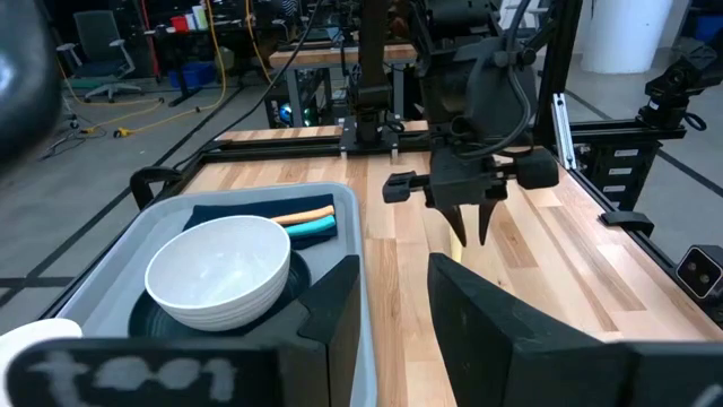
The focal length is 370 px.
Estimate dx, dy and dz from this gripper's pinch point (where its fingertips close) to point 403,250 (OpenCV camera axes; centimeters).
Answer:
(4.5, 4.1, 39.5)

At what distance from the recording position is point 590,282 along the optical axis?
0.433 m

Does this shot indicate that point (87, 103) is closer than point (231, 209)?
No

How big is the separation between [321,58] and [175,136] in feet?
7.035

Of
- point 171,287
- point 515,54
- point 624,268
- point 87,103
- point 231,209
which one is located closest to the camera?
point 515,54

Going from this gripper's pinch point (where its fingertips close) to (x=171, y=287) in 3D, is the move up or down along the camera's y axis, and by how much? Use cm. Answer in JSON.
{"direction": "down", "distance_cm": 6.6}

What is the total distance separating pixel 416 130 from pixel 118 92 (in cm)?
506.3

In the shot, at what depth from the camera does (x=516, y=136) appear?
0.969 feet

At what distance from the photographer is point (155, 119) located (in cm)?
382.2

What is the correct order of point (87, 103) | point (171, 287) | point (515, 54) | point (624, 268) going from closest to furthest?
point (515, 54) < point (171, 287) < point (624, 268) < point (87, 103)

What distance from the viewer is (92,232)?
6.917ft

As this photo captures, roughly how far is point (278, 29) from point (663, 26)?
3.787 meters

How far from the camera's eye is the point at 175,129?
3.541 metres

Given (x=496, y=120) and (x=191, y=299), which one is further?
(x=191, y=299)

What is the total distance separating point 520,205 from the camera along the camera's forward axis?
0.581m

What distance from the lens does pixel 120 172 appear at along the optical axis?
2.786 meters

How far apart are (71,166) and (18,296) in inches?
64.69

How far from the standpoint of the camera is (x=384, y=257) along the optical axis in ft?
1.627

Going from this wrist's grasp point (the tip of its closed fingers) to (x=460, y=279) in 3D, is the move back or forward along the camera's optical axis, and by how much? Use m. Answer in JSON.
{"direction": "back", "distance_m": 0.024}

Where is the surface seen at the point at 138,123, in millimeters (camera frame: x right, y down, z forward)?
(-2305, -848, 3707)

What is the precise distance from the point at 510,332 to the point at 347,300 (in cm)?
3.1

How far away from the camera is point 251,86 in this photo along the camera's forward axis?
4.612 meters

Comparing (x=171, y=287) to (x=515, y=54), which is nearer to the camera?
(x=515, y=54)

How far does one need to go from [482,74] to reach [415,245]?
0.273 meters

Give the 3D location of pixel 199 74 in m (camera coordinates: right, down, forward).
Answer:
(-2.046, -1.651, 4.519)

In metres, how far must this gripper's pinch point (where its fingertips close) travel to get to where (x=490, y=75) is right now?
0.242

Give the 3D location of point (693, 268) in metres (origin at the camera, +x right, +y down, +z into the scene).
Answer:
(0.363, 0.068, 0.399)
